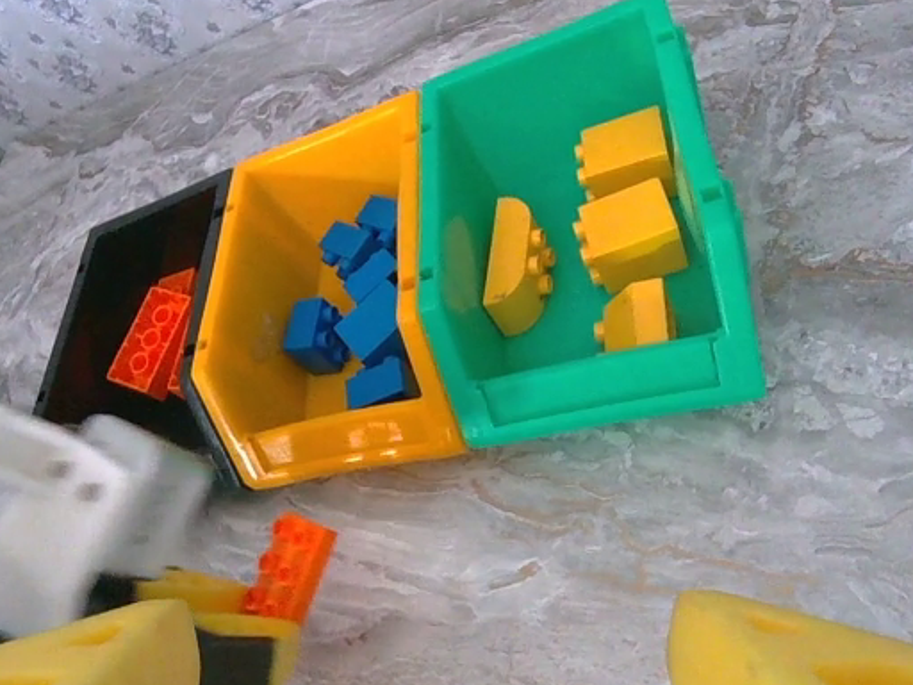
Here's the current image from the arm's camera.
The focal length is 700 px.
If the small blue brick @ x=312, y=343 were picked up and set down at the yellow brick @ x=626, y=231, it would have traveled across the image to the right.
Horizontally in the image, the orange brick @ x=293, y=566 is, relative to the yellow brick @ x=626, y=231, to the left.
In image terms, the vertical direction the orange brick @ x=293, y=566 must move to reach the yellow brick @ x=626, y=231 is up.
